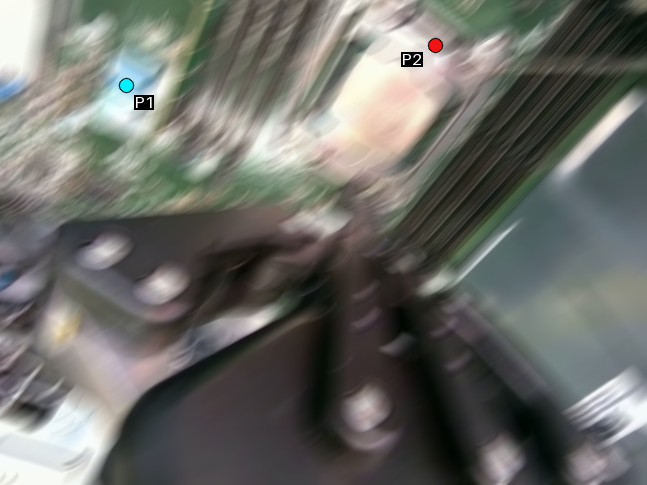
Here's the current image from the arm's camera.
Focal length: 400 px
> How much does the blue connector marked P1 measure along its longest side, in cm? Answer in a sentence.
Physically, the blue connector marked P1 is about 3.3 cm in length.
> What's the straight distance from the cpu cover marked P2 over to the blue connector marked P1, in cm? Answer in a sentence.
Measured point to point, the cpu cover marked P2 and the blue connector marked P1 are 13.5 cm apart.
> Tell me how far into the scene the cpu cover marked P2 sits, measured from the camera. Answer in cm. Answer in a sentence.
The picture puts the cpu cover marked P2 at a depth of 16.4 cm.
